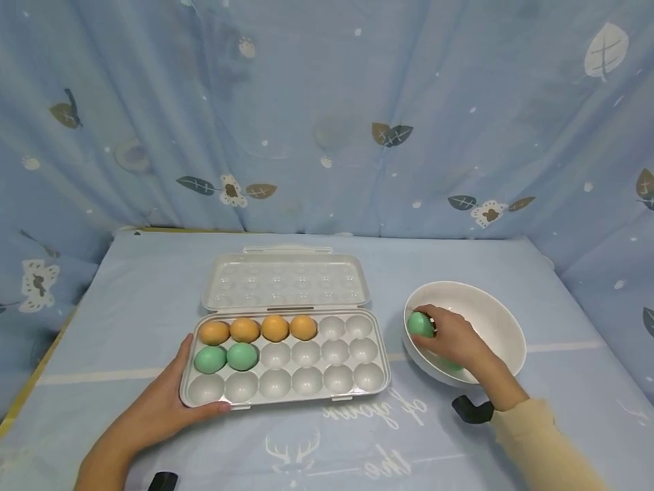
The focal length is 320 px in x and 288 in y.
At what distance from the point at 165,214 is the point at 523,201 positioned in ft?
2.696

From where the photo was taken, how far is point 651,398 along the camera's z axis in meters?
0.532

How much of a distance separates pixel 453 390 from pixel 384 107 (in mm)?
533

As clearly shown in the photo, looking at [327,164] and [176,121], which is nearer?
[176,121]

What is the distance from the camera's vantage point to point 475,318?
0.574 meters

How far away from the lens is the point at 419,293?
581 mm

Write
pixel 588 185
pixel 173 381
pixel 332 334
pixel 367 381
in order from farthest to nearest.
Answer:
1. pixel 588 185
2. pixel 332 334
3. pixel 367 381
4. pixel 173 381

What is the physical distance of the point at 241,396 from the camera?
18.87 inches

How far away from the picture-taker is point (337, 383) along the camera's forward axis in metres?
0.501

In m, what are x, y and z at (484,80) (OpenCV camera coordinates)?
(0.252, -0.292, 0.499)

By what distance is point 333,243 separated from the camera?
30.65 inches

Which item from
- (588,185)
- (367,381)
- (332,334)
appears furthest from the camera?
(588,185)

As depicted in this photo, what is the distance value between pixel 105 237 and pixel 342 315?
1.734ft

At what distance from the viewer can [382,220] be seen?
762 millimetres

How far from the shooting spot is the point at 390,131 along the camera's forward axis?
57.1 cm

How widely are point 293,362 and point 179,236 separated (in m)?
0.409

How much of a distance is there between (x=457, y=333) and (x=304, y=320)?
24.9 centimetres

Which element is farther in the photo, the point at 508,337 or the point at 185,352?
the point at 508,337

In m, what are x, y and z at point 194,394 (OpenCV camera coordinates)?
(-0.189, 0.237, 0.473)

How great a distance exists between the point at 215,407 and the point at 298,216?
434 mm

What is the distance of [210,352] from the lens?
48.9 centimetres

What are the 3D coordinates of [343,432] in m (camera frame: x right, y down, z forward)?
(0.025, 0.302, 0.466)

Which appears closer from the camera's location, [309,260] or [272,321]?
[272,321]
